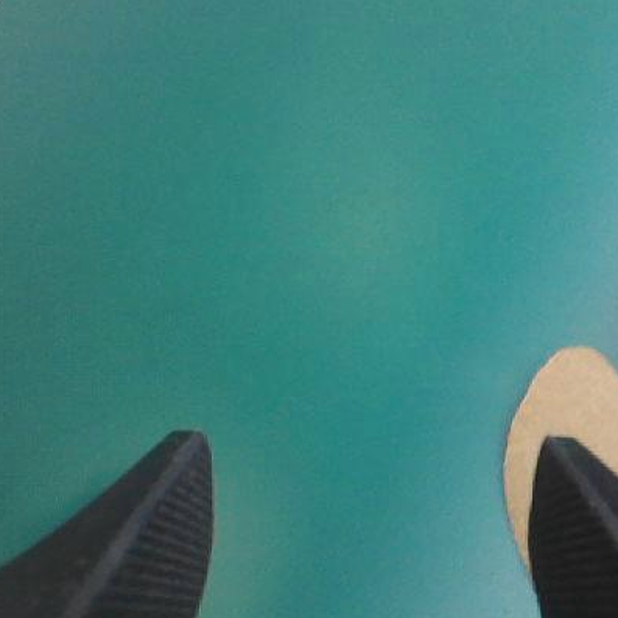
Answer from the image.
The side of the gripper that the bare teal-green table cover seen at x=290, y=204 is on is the left.
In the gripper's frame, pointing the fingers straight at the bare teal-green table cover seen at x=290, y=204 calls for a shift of 1.9 in to the left and 2.0 in down.
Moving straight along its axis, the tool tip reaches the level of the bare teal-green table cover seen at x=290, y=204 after 14.7 in.
